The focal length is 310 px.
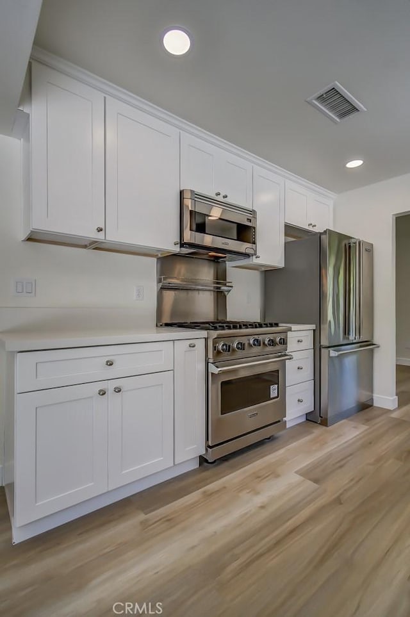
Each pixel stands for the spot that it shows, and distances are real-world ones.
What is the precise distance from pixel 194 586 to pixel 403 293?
6.36 meters

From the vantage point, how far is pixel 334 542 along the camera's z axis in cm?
148

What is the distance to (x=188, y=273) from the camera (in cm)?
276

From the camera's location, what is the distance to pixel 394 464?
223 cm

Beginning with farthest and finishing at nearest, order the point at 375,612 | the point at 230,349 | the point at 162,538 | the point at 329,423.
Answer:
the point at 329,423 > the point at 230,349 > the point at 162,538 > the point at 375,612

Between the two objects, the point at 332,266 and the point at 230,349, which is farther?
the point at 332,266

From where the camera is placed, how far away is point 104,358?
166cm

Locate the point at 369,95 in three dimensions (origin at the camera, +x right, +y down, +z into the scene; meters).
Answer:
(1.08, -1.39, 2.05)

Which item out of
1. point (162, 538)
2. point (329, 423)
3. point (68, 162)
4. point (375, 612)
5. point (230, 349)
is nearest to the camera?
point (375, 612)

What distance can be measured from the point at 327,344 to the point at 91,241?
88.4 inches

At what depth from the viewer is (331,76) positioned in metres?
1.88

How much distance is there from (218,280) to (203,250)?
20.7 inches

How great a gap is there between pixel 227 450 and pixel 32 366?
1.40 meters

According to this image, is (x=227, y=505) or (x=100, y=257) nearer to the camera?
(x=227, y=505)

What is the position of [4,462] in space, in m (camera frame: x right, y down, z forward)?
(-1.21, 0.93, 1.90)

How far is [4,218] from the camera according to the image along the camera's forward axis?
192cm

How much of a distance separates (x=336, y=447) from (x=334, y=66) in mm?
2602

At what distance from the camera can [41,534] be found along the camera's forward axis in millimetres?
1522

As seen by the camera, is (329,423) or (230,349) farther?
(329,423)

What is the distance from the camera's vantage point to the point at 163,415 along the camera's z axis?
1887 mm

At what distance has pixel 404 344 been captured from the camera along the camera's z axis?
6027mm

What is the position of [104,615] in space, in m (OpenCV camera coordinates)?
(-0.36, 1.09, 1.12)

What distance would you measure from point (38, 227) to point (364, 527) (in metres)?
2.33
